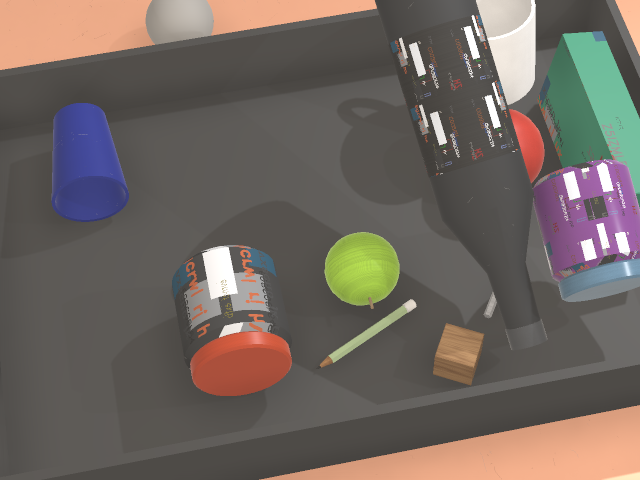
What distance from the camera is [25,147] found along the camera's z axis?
1261mm

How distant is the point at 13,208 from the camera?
4.013ft

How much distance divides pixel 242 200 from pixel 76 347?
200 mm

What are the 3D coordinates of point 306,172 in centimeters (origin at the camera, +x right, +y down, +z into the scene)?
(-1.2, -6.1, 124.0)

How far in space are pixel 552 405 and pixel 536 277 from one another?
13.9cm

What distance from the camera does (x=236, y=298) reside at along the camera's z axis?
1067 mm

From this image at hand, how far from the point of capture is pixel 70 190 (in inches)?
47.91

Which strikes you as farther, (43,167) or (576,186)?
(43,167)

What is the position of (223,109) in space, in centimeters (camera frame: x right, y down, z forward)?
(-9.0, -12.2, 128.2)

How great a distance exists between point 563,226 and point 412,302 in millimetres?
157

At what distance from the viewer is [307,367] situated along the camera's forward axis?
1130mm

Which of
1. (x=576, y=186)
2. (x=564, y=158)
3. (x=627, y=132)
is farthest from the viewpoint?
(x=564, y=158)

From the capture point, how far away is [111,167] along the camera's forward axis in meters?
1.178

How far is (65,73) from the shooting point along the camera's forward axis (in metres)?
1.227

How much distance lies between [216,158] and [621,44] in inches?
14.95

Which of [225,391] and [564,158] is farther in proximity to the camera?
[564,158]

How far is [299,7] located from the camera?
1355 millimetres
